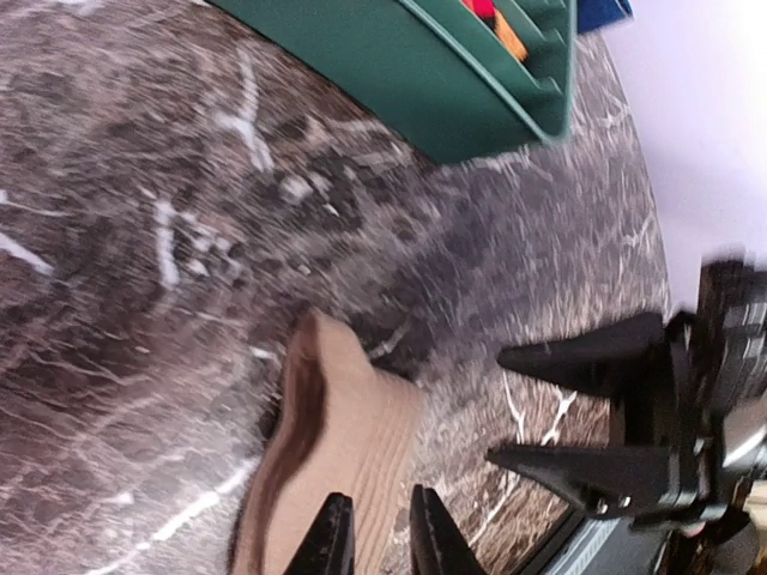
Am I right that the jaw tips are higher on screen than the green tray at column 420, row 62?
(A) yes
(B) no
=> B
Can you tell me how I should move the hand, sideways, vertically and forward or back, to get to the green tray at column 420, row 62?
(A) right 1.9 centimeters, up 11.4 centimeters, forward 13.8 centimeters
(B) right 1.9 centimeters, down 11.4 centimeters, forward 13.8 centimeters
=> A
